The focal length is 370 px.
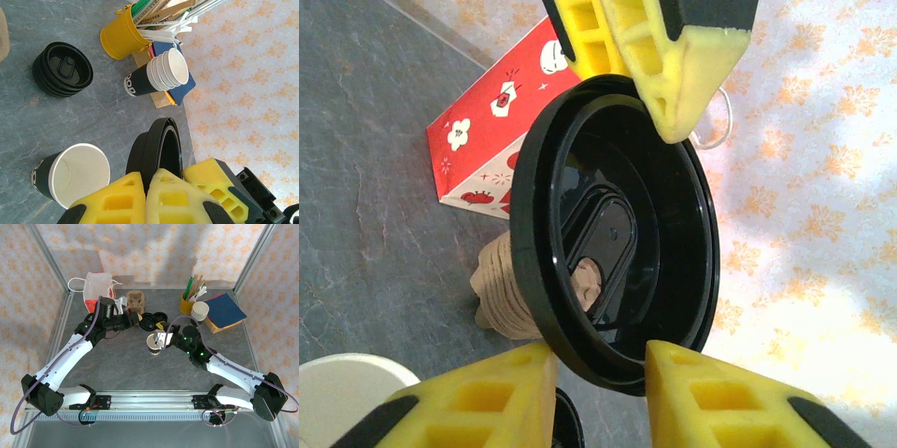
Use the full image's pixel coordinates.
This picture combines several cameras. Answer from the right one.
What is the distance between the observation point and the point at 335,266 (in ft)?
0.96

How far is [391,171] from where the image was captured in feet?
1.25

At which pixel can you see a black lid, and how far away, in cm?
[617, 233], 12.8 cm

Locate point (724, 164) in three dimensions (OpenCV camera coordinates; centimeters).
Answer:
(21.0, -9.6, 62.3)

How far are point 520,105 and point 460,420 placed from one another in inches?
13.52

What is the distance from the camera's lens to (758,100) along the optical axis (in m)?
0.61

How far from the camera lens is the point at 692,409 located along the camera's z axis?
0.198 feet

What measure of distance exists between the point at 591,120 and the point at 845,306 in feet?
1.71

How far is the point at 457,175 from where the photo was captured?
1.312 ft

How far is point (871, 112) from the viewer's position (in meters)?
0.52

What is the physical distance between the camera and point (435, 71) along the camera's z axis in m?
0.53

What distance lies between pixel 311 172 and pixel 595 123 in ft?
1.04

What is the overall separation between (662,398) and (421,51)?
0.59 m

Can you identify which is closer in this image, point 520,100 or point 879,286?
point 520,100

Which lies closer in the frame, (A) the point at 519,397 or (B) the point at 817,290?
(A) the point at 519,397

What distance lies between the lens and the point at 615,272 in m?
0.12

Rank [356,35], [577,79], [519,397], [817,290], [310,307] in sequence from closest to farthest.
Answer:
[519,397] < [310,307] < [577,79] < [356,35] < [817,290]

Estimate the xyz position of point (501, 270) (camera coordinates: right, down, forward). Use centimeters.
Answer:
(-9.4, 4.6, 34.1)
